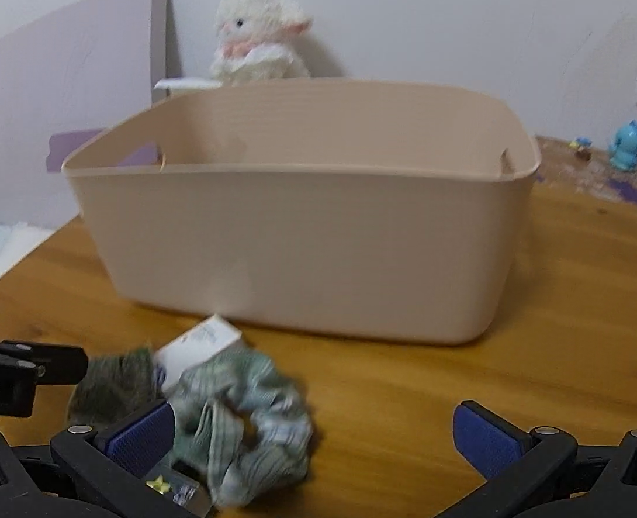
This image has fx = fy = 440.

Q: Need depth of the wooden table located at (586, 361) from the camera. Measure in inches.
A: About 9.4 inches from the camera.
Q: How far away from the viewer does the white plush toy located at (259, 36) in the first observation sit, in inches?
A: 22.5 inches.
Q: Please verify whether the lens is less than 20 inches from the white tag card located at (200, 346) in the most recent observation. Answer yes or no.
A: yes
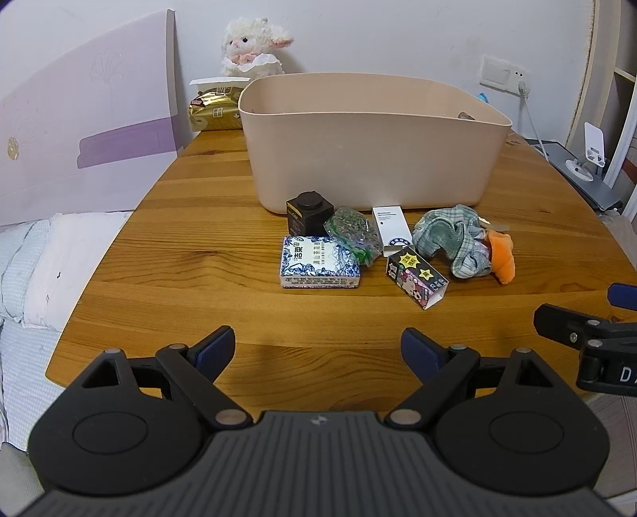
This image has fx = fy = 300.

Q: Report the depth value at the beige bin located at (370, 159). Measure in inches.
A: I'd estimate 10.3 inches.
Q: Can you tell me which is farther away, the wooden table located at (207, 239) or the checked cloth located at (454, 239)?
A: The wooden table, it's more distant.
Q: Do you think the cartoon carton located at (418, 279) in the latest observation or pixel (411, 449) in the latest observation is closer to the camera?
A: Should be pixel (411, 449) in the latest observation.
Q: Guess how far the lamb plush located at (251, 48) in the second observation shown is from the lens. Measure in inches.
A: Maybe 19.5 inches.
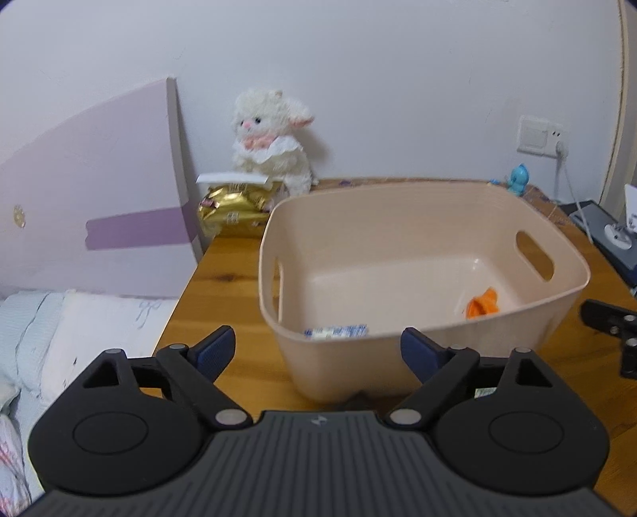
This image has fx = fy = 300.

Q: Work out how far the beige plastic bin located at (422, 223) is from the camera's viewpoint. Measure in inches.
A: Roughly 14.2 inches from the viewpoint.
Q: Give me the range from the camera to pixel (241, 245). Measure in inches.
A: Depth: 18.6 inches.
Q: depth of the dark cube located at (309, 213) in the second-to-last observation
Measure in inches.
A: Estimated at 10.3 inches.
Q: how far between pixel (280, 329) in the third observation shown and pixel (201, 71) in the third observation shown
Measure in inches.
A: 23.6 inches
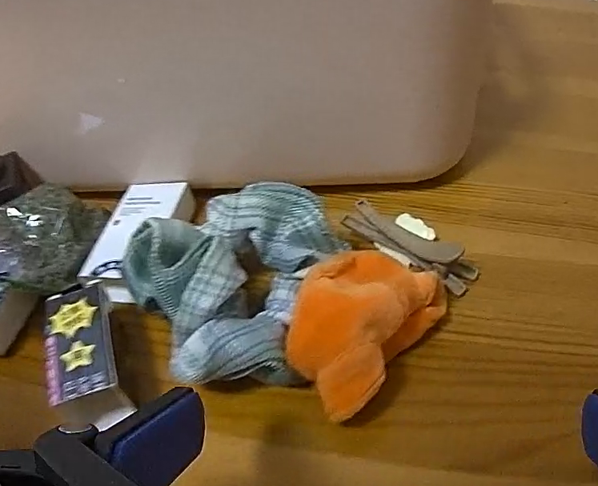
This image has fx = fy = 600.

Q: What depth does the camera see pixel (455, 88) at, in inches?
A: Looks like 9.2 inches.
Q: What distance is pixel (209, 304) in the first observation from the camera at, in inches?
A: About 10.7 inches.
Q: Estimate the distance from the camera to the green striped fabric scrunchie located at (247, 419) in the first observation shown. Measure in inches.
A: That's 7.9 inches.
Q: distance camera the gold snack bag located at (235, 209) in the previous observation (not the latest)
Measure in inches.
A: I'd say 18.5 inches.
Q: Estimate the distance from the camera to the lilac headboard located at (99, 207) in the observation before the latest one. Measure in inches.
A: The depth is 23.9 inches.
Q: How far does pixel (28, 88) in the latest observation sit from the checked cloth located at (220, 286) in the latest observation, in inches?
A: Straight line: 5.4 inches.
